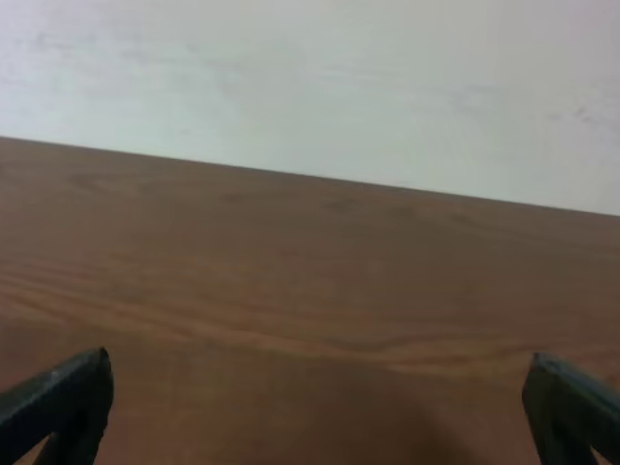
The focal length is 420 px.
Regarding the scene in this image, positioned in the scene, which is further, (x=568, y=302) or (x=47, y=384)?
(x=568, y=302)

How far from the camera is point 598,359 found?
0.34 m

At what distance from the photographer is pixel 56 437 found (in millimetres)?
83

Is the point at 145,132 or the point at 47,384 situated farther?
the point at 145,132

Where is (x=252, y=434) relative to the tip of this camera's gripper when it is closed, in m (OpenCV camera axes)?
(-0.038, 0.092, 0.168)

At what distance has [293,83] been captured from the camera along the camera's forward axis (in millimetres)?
553

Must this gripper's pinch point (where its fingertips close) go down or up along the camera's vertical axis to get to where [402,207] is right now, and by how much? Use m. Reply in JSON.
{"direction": "up", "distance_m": 0.068}

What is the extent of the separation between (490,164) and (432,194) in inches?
3.48

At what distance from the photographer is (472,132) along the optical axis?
56.0 cm

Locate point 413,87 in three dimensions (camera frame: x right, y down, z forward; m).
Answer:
(0.135, -0.188, 0.539)

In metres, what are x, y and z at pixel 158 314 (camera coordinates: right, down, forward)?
(-0.124, 0.067, 0.344)

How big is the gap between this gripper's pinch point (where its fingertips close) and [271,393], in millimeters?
211

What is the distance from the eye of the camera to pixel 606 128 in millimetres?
540

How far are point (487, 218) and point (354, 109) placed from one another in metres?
0.23

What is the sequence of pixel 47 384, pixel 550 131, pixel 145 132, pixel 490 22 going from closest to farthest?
pixel 47 384, pixel 490 22, pixel 550 131, pixel 145 132

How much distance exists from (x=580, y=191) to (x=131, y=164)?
0.64 m

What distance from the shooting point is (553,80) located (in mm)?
518

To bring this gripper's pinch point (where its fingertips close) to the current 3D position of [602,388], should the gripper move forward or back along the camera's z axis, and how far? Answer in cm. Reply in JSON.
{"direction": "back", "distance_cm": 2.0}

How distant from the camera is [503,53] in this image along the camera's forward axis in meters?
0.51

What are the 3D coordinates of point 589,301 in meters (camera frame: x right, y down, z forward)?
(0.282, 0.070, 0.414)

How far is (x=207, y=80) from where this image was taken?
0.56 meters

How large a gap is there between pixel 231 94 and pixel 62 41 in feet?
0.77

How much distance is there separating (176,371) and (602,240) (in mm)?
533

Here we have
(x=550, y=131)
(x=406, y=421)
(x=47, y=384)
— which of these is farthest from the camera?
(x=550, y=131)

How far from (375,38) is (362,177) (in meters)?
0.19

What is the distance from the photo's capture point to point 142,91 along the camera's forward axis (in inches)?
22.87
